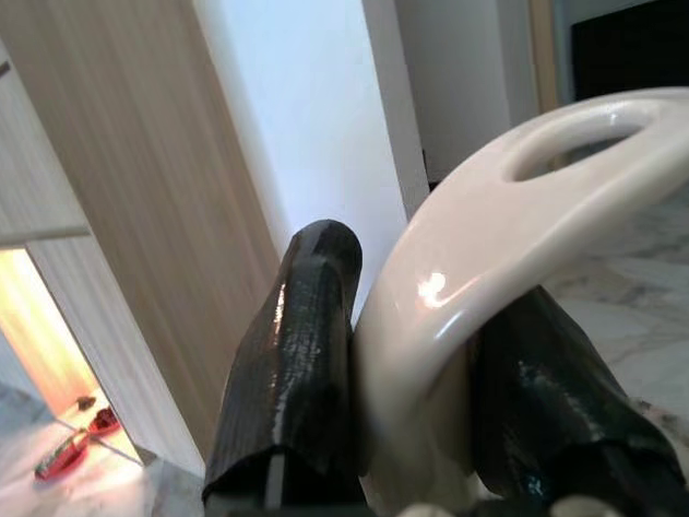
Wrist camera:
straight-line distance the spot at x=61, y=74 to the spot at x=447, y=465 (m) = 1.065
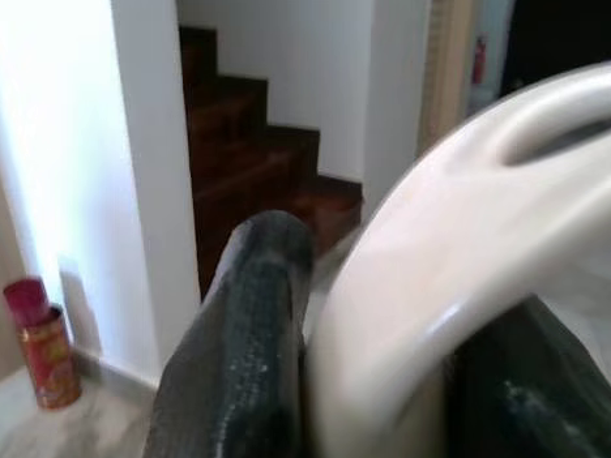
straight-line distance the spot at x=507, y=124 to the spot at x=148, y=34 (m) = 0.967
